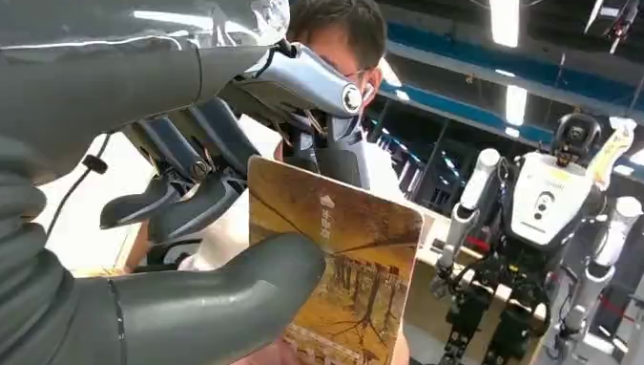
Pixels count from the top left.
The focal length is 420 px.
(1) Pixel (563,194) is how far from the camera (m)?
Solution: 1.70 meters
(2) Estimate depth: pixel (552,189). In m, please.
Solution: 1.72 meters
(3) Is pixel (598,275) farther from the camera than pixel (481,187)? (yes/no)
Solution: no
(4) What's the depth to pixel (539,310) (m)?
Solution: 1.86 meters
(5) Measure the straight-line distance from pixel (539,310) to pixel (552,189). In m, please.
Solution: 0.56 meters
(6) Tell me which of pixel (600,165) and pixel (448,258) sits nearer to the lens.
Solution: pixel (600,165)
